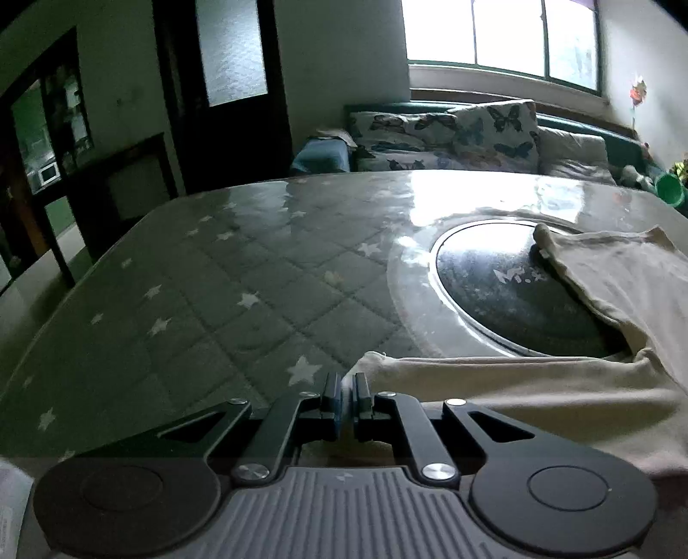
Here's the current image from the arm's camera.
- Tell me the distance from the viewpoint to the spot at x=342, y=260.
- 0.3 metres.
- Let me check the distance from the spot at x=551, y=80 to the spot at x=481, y=449.
- 3.3 metres.
- Find the depth of the spot at x=565, y=172.
- 1.5 metres.
- What is the depth value of the spot at x=483, y=130?
- 1.5 metres.
- What's the camera depth reading for the spot at x=109, y=143?
- 1.8 metres.
- Has the cream shirt @ x=538, y=387 got more than 0.4 metres of space between it and the camera?
- No.
- Where along the depth axis is the spot at x=551, y=80, counting from the camera?
- 1.9 metres.
- How far does the camera sit from the spot at x=488, y=87?
- 2.0 metres.
